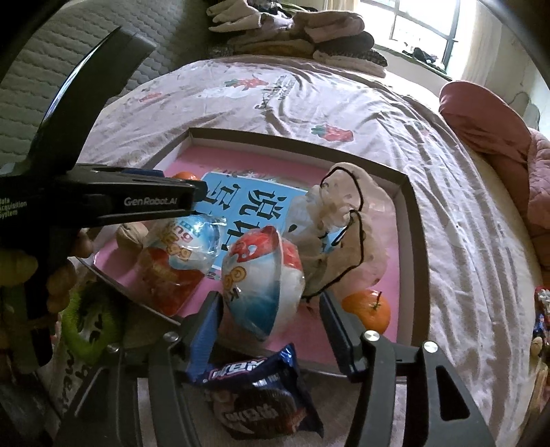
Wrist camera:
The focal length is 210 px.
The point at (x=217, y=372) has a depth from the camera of 95 mm.
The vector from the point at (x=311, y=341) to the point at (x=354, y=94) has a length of 560 mm.
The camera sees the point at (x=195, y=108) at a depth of 337 mm.
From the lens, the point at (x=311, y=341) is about 138 mm away.
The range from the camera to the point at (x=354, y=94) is 417 mm.
